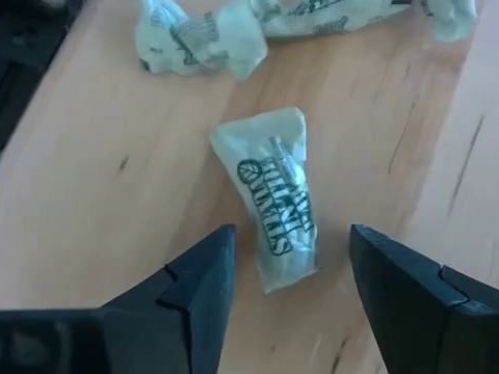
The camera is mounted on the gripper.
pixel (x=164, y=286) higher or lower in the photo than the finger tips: lower
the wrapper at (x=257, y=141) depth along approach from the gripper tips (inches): 0.5
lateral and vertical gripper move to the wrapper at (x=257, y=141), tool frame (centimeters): 1.4 left / 3.0 up
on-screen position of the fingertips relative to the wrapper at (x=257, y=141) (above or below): below
